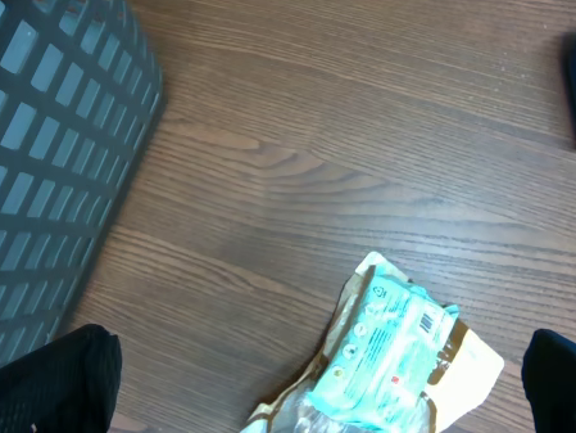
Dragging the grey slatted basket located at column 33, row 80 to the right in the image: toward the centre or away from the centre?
toward the centre

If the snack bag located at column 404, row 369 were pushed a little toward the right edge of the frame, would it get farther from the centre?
yes

